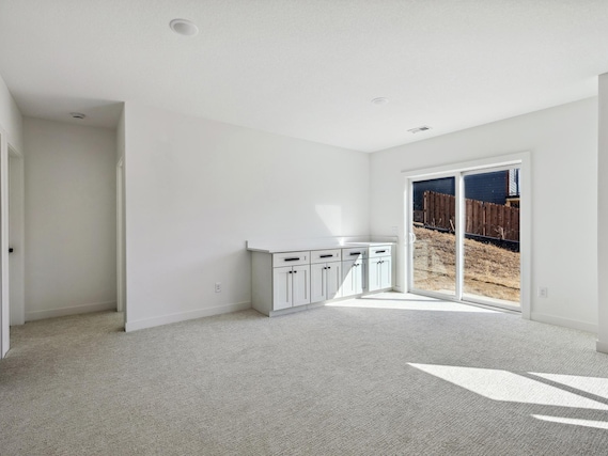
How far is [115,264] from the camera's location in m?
4.58

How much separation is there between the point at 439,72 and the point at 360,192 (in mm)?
3129

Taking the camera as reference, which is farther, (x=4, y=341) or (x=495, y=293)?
(x=495, y=293)

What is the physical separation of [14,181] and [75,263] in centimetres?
120

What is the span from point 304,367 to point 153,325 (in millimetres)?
2038

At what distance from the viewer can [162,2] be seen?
6.40 feet

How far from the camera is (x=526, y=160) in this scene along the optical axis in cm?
389

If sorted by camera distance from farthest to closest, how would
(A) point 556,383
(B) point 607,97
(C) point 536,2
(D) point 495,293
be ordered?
(D) point 495,293
(B) point 607,97
(A) point 556,383
(C) point 536,2

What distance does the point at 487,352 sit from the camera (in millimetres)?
2883

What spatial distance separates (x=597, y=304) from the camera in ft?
10.1

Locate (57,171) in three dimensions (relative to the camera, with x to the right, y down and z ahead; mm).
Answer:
(-3207, -736, 4194)

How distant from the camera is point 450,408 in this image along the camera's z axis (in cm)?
202

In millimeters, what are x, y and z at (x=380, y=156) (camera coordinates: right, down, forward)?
(1393, -1291, 5765)

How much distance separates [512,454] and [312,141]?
4.47 metres

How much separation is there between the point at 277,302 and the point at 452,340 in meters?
2.04

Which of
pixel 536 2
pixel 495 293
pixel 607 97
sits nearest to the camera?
pixel 536 2

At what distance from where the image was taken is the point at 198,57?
101 inches

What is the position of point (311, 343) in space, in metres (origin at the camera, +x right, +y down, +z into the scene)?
(0.08, 1.14, 3.16)

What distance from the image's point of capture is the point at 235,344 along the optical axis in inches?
124

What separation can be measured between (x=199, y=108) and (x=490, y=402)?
3.88m

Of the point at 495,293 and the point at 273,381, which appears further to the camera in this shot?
the point at 495,293

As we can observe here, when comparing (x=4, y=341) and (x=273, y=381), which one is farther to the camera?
(x=4, y=341)

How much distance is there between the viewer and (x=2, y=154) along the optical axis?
116 inches
